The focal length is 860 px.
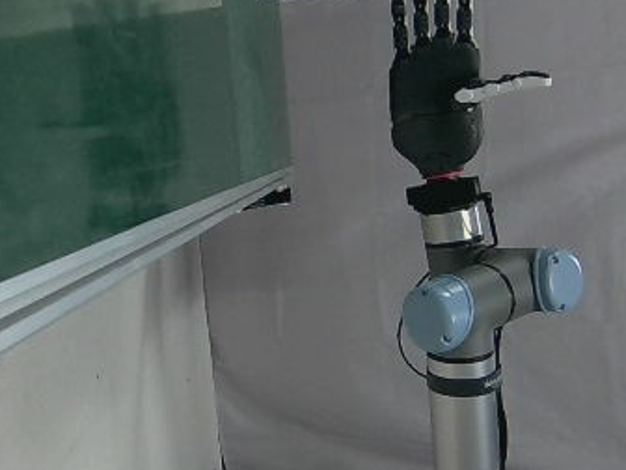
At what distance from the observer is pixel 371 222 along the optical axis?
143.6cm

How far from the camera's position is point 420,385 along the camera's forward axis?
1472 mm

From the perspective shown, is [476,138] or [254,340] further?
[254,340]

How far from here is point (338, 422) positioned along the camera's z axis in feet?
4.916

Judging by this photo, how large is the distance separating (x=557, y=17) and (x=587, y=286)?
429 mm

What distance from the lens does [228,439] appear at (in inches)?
60.06

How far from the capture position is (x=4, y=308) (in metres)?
0.218

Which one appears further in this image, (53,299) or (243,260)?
(243,260)

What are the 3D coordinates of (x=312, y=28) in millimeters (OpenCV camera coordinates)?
(-2, -333, 1395)

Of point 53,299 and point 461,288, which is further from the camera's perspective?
point 461,288

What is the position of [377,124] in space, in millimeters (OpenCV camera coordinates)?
(103, -180, 1413)

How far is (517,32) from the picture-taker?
1393 millimetres

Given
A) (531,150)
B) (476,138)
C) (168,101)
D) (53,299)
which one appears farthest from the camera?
(531,150)

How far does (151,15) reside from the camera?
0.409 m

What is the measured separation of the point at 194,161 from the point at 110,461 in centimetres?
53.4

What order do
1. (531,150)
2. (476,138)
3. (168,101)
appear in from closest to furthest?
(168,101), (476,138), (531,150)

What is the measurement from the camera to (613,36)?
54.45 inches

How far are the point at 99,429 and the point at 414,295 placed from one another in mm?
370

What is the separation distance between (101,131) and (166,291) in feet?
3.014

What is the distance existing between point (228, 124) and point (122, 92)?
0.293 m

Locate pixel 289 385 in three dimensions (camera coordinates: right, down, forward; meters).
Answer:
(-0.041, 0.260, 1.495)

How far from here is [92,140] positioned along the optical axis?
0.302 metres

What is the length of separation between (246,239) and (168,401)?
36.1 cm
